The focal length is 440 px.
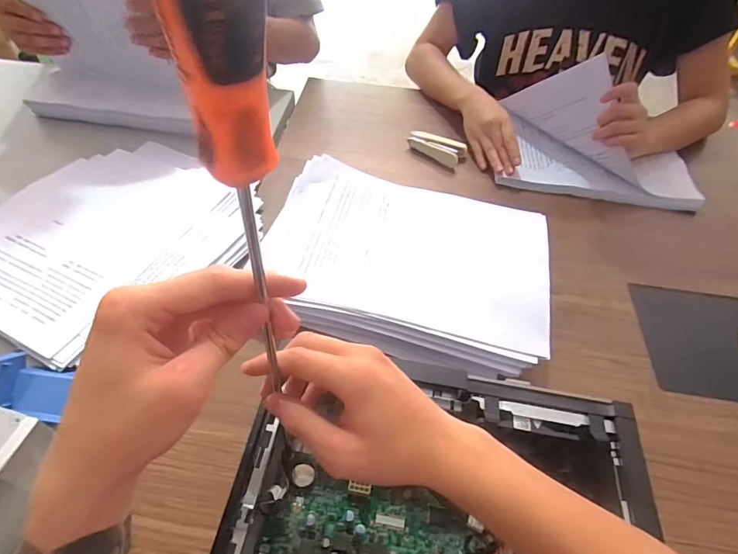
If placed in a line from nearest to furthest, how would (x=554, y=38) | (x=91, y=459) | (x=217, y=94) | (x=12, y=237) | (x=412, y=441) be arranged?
(x=217, y=94)
(x=91, y=459)
(x=412, y=441)
(x=12, y=237)
(x=554, y=38)

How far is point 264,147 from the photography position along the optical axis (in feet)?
0.518

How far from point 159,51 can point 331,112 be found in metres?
0.291

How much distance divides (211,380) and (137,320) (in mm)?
43

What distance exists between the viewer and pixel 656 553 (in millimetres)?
255

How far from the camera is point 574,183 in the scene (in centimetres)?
69.9

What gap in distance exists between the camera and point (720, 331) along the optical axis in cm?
55.9

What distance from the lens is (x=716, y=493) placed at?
0.421 m

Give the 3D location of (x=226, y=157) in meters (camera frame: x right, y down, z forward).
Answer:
(-0.050, -0.042, 0.152)

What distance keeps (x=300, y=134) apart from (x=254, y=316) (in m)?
0.576

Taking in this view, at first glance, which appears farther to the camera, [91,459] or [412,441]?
[412,441]

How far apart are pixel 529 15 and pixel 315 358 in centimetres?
98.4

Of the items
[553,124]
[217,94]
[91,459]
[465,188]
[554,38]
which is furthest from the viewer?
[554,38]

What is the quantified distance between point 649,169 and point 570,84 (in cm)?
18.9

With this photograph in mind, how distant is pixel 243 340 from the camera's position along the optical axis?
22.3 centimetres

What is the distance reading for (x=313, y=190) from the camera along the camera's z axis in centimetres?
55.6

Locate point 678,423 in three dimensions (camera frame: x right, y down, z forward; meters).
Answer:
(0.315, 0.149, 0.460)

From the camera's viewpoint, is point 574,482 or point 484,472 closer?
point 484,472

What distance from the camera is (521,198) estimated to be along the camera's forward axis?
669mm

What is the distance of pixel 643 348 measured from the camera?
20.26 inches

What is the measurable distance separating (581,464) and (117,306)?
0.384 metres

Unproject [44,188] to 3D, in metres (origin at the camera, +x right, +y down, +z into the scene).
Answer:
(-0.441, -0.120, 0.582)

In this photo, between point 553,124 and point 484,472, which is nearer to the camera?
point 484,472
